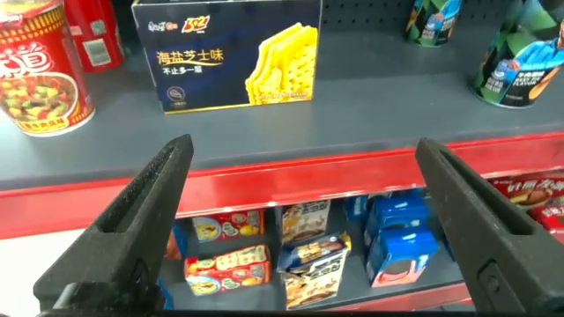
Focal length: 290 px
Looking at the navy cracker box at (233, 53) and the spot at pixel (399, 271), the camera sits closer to the navy cracker box at (233, 53).
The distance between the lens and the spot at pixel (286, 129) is 27.3 cm.
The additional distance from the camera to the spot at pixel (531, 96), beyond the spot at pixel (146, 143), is 4.3 cm.
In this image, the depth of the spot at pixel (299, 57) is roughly 27.4 cm.
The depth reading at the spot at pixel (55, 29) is 22.4 cm.
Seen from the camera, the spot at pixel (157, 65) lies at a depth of 25.9 cm.
